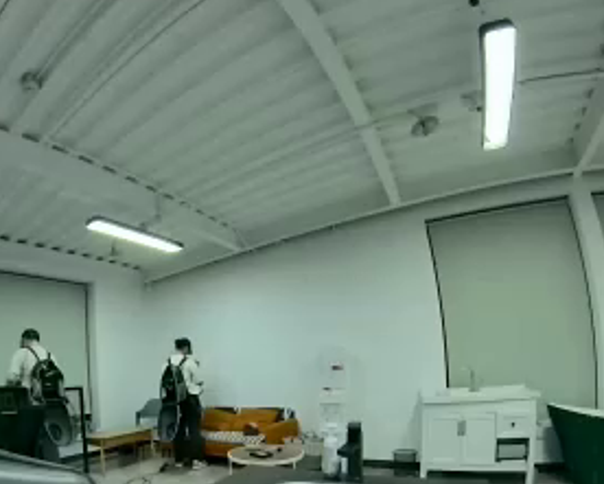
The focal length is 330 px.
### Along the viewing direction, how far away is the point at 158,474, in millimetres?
2766 millimetres, roughly.

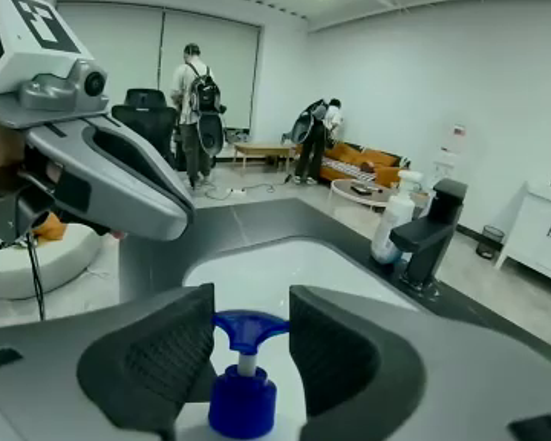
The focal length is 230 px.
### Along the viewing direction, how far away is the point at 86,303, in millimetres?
1025 millimetres, roughly.

